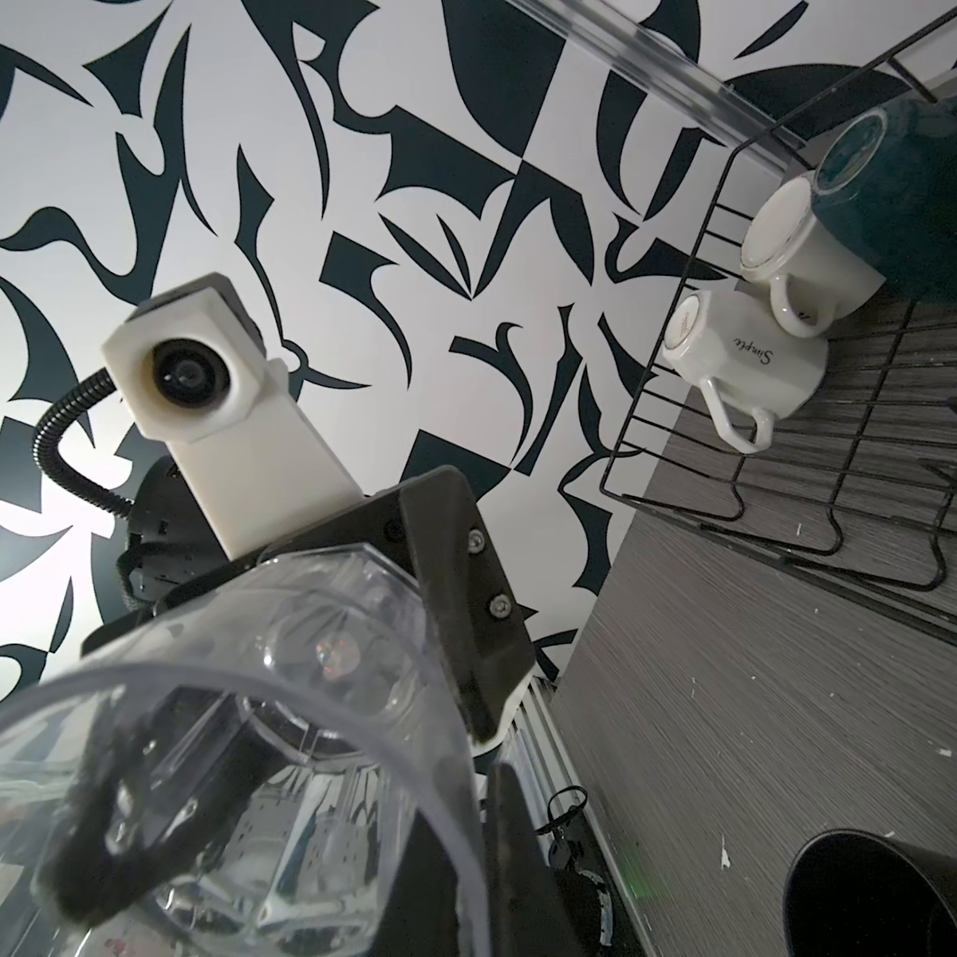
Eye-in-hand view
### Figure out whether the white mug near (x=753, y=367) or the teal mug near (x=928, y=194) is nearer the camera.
teal mug

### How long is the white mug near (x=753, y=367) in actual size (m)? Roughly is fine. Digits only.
0.12

